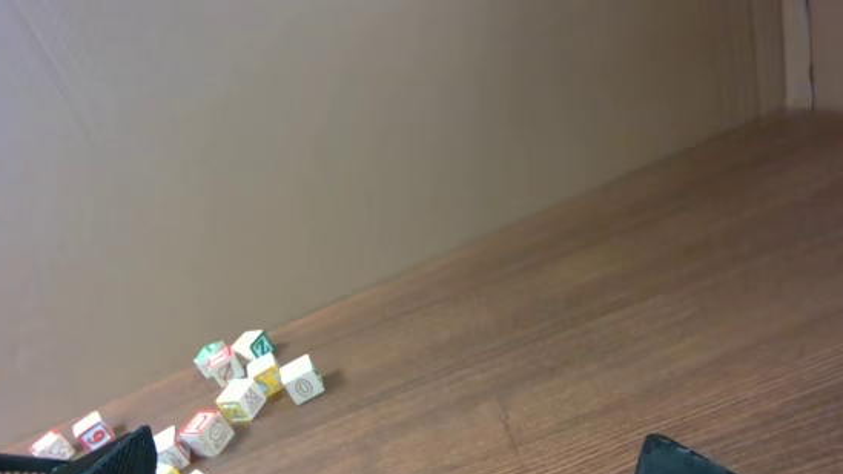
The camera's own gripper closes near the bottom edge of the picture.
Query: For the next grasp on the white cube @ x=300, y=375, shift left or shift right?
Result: For the white cube @ x=300, y=375, it's left.
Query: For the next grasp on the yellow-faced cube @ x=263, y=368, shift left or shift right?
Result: For the yellow-faced cube @ x=263, y=368, it's left.
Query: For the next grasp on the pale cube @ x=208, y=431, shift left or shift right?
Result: For the pale cube @ x=208, y=431, it's left.
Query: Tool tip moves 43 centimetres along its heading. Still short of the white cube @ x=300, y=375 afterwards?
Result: no
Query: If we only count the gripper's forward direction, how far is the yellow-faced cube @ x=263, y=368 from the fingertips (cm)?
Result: Approximately 34.1 centimetres.
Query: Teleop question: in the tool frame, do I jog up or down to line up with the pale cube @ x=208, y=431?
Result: In gripper coordinates, the vertical direction toward the pale cube @ x=208, y=431 is down.
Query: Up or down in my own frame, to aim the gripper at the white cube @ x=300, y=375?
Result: To aim directly at the white cube @ x=300, y=375, the end effector must shift, in its own frame, down.
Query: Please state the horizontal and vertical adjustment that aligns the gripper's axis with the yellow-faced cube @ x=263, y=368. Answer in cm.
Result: The gripper should go 13.5 centimetres left and 22.1 centimetres down.
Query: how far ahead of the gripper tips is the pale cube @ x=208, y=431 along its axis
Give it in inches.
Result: Roughly 10.8 inches.
